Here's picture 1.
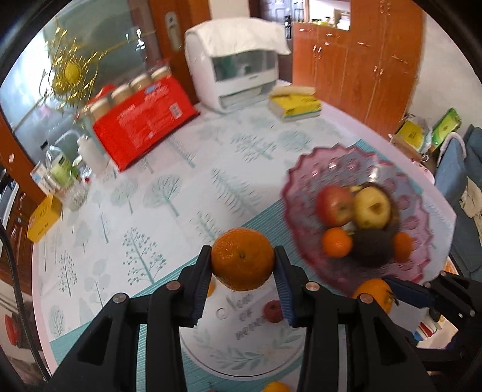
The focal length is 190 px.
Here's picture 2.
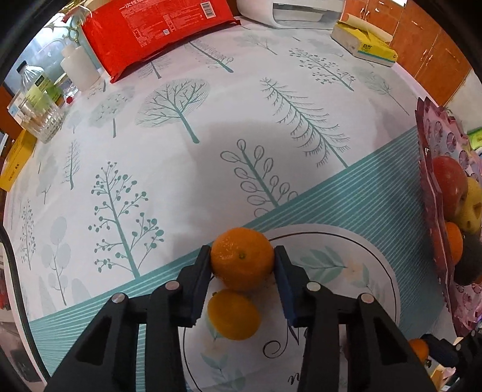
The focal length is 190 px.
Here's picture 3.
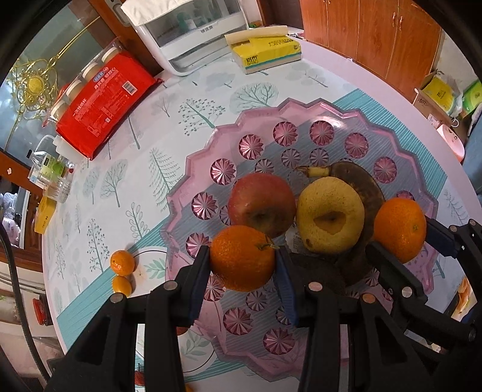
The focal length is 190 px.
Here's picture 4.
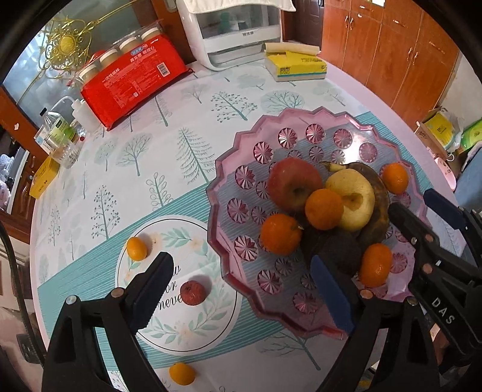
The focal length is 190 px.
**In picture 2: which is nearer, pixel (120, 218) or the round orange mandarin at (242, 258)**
The round orange mandarin at (242, 258), I think.

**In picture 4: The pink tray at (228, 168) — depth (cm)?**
I'd say 20.5 centimeters.

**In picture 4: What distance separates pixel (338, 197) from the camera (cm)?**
The depth is 16.4 centimeters.

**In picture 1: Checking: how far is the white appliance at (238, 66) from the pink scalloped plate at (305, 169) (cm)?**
roughly 37.8 centimeters

